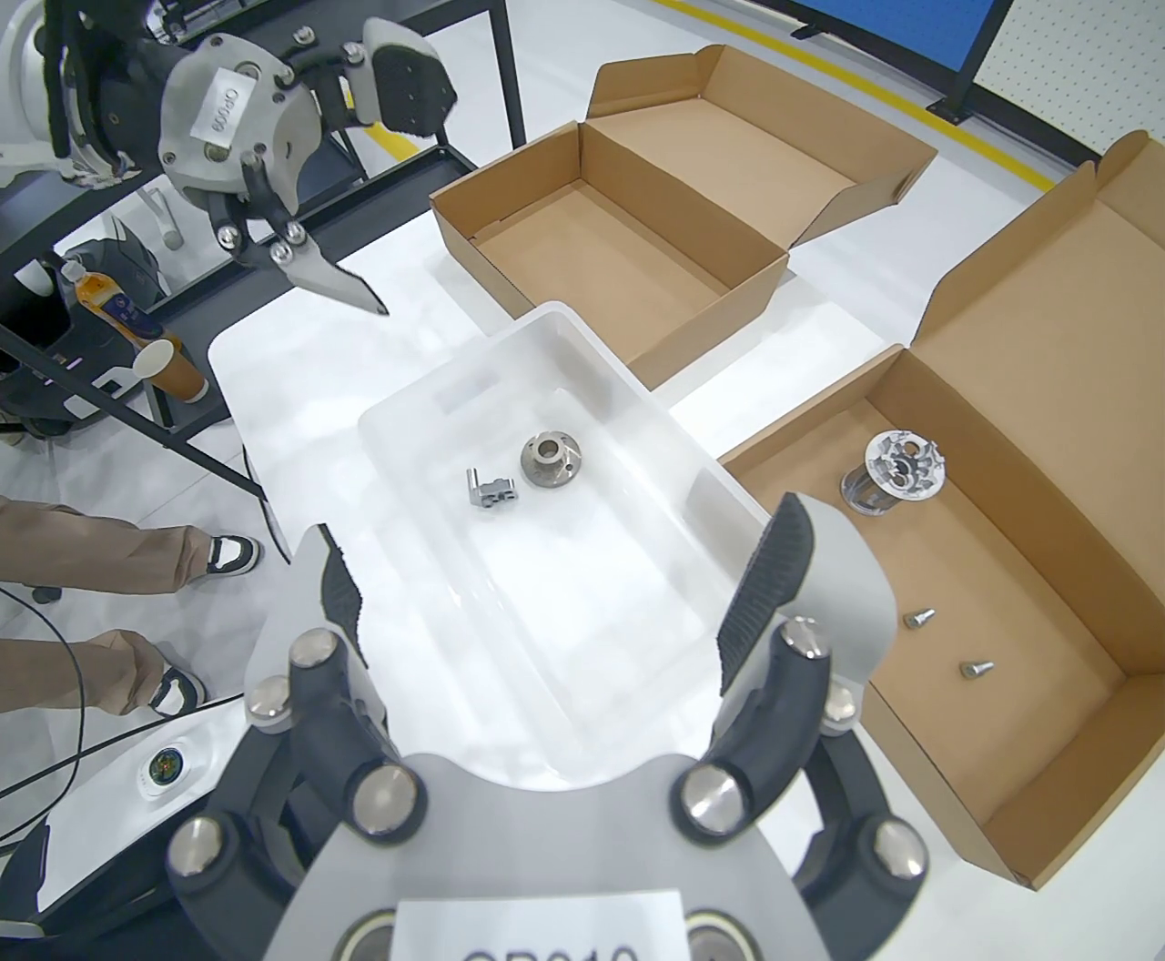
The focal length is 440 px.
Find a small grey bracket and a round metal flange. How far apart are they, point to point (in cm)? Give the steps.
Small grey bracket: pixel (491, 487), depth ≈ 38.1 cm
Round metal flange: pixel (550, 460), depth ≈ 38.9 cm
Gap in the image plane ≈ 5.6 cm
Depth gap = 38.9 − 38.1 = 0.8 cm
Total distance = √(gap in the image plane² + depth gap²) = √(5.6² + 0.8²) = 5.7 cm
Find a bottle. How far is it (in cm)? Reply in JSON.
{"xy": [105, 301], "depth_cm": 67.8}
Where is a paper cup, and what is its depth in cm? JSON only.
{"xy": [169, 363], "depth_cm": 71.1}
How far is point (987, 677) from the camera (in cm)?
30.3
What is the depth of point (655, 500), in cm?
38.3
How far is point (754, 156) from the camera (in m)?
0.484
